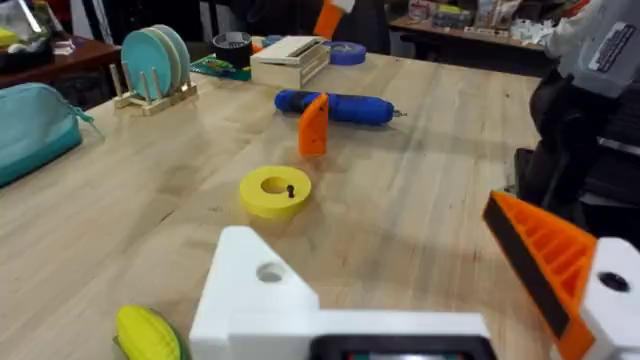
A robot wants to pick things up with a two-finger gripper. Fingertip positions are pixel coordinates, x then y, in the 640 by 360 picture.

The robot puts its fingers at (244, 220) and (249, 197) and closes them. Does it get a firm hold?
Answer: No

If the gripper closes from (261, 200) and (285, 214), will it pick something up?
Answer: No

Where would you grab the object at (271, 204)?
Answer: [[265, 225], [279, 191]]

